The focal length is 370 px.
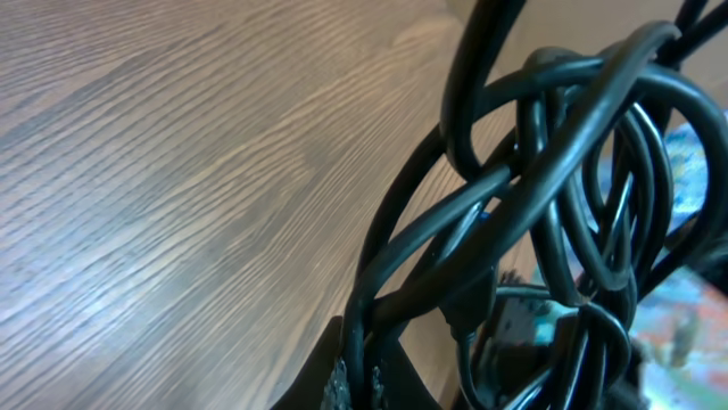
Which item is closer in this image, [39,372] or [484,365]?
[39,372]

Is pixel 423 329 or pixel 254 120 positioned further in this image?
pixel 423 329

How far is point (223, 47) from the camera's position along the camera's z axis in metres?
0.40

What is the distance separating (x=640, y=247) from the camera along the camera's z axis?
0.11m

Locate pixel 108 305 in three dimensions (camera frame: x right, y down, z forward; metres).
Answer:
(-0.186, 0.073, 0.266)

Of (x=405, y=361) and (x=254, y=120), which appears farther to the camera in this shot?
(x=254, y=120)

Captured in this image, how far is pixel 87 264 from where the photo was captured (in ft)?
0.88

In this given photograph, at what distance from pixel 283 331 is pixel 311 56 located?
333mm

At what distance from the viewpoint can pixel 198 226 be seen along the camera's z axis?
321 mm

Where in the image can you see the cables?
(546, 195)

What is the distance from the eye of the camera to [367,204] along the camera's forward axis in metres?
0.44

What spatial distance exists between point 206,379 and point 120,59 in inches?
11.30

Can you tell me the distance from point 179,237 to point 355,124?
0.26 meters

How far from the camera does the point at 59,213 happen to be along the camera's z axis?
0.877 ft

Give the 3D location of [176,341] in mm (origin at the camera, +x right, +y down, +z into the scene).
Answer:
(-145, 104, 283)

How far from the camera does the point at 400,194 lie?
9.1 centimetres

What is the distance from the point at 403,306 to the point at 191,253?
0.28 m

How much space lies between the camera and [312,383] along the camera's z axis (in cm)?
6.2
